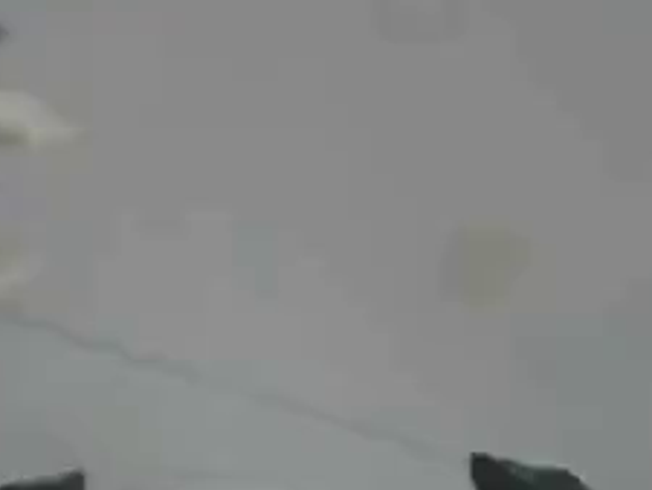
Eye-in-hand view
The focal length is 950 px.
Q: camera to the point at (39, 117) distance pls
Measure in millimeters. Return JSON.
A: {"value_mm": 336}
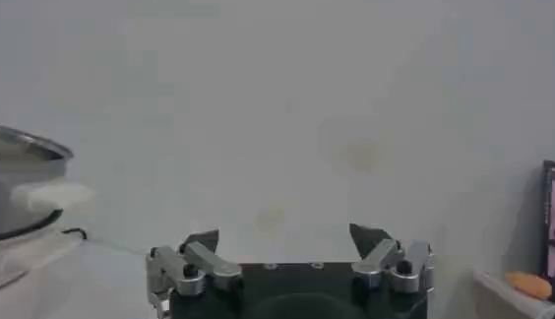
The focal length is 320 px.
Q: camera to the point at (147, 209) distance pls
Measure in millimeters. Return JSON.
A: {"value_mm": 666}
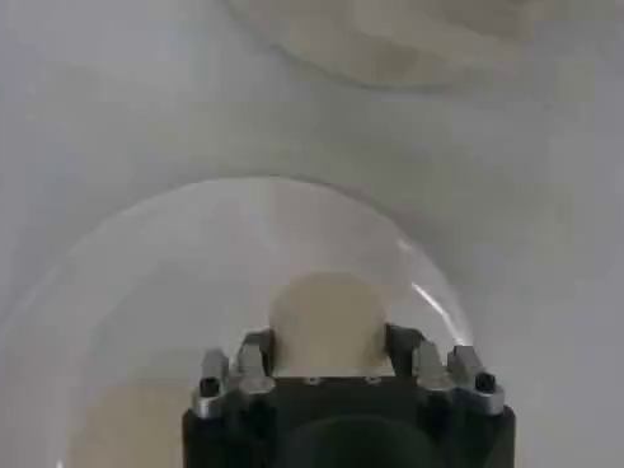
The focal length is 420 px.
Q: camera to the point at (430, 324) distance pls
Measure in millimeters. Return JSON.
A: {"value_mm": 262}
